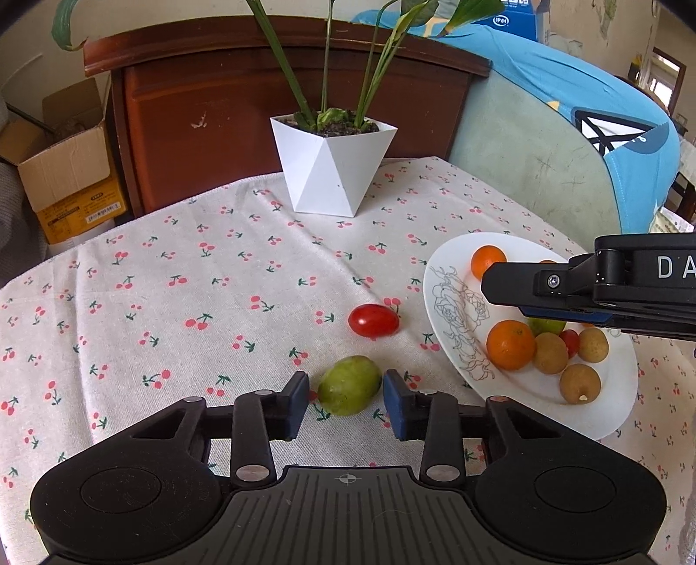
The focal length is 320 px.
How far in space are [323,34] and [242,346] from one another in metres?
0.267

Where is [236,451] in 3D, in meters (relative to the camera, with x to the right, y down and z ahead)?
(-0.027, 0.036, 0.067)

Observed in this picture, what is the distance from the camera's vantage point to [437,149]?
442 mm

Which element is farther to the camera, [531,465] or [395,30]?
[395,30]

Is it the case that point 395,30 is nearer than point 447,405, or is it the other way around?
point 447,405

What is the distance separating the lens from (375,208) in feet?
1.039

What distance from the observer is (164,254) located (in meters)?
0.227

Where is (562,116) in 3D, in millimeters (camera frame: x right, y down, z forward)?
(278, -240, 306)

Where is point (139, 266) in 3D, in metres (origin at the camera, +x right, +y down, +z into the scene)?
(-0.162, -0.026, 0.212)

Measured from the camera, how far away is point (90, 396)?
0.136 m

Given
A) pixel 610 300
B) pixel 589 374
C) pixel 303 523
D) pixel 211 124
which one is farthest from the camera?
pixel 211 124

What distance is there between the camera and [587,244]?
1.145 ft

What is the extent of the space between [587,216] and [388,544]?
17.81 inches

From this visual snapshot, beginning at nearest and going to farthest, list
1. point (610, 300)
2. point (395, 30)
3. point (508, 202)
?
point (610, 300) < point (395, 30) < point (508, 202)

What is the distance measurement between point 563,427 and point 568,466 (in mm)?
19

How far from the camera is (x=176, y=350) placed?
6.74 inches

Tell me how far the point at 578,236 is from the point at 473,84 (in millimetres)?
273

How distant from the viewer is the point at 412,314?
218mm

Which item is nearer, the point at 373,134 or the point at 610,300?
the point at 610,300

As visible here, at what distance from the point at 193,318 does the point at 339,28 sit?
274mm

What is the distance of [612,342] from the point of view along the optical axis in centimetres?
21.0

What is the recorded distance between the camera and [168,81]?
0.609ft

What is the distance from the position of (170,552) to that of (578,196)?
48.3 cm
